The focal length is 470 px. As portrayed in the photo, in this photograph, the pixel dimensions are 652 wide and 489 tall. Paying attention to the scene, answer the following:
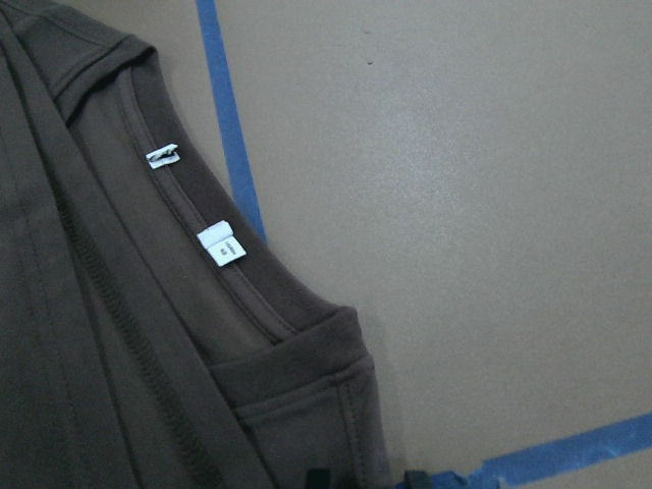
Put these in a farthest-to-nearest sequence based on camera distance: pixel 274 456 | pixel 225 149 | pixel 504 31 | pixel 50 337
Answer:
1. pixel 504 31
2. pixel 225 149
3. pixel 50 337
4. pixel 274 456

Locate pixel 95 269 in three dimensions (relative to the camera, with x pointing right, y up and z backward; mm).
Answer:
(-96, -11, -194)

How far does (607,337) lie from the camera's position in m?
0.173

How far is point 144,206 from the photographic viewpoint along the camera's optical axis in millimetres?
206

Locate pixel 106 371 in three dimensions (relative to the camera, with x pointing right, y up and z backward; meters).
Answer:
(-0.083, -0.048, -0.176)

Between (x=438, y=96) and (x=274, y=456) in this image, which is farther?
(x=438, y=96)

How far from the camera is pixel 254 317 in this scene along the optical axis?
182mm

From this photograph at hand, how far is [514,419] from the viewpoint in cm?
16.3

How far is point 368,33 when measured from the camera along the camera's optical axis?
0.245 m

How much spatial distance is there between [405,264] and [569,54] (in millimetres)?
141

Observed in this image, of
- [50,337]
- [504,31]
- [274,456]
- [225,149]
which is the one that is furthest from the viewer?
[504,31]

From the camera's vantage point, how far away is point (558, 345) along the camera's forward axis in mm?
173

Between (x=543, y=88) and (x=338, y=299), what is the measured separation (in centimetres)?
14.3

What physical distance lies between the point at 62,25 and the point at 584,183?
10.93 inches

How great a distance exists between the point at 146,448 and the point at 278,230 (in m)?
0.095

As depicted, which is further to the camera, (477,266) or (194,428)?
(477,266)

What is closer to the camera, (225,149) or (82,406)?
(82,406)

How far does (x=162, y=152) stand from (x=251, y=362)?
0.348 ft

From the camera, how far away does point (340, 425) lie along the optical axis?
0.536ft

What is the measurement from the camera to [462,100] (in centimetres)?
22.3

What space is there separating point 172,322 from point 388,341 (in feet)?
0.273

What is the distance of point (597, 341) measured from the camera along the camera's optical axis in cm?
17.2

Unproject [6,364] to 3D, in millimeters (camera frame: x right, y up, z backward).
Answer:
(-122, -46, -179)
